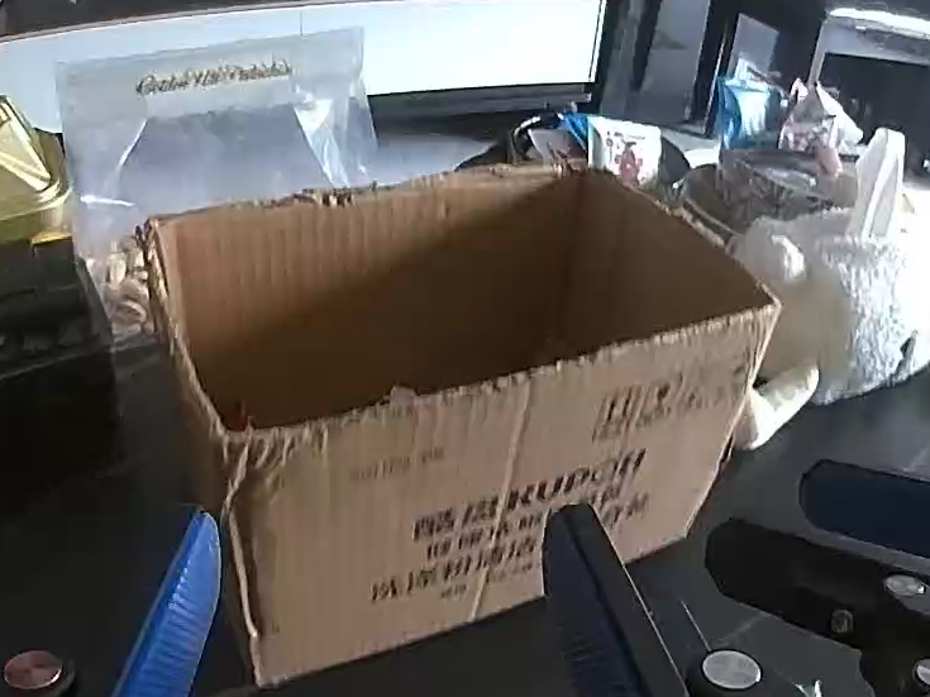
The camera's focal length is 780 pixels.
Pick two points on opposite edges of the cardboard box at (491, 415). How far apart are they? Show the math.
Real size: about 20.1 cm
Opposite edges: (434, 179), (535, 596)
Apparent size = sqrt((535 - 434)^2 + (596 - 179)^2) = 429 px
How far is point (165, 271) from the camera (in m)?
0.336
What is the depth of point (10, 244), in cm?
43.0
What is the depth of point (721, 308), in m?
0.326
